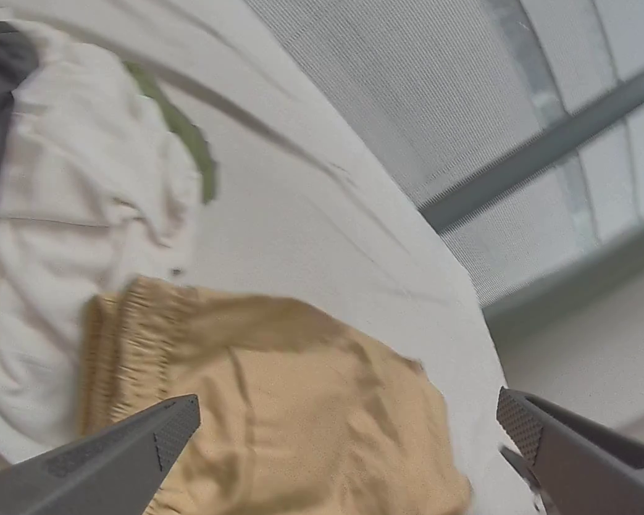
How far is point (373,211) from me, looking through this camera? No need to be exact. It's 73 cm away.
Give me the depth of point (297,501). No need to be exact. About 19 cm.
Depth-wise, how much farther is point (447,139) than point (387,33)? No need to be exact. By about 28 cm.
For this photo, is point (540,325) or point (55,322) closer to the camera? Point (55,322) is closer to the camera.
Please tell me the depth of point (220,76) as seen from the camera. No need to be exact. 44 cm, roughly.
Point (540,325) and point (55,322): distance? No need to be exact. Roughly 216 cm in a straight line.
Distance from point (447,139) to point (387,33)? No need to be exact. I'd say 50 cm.
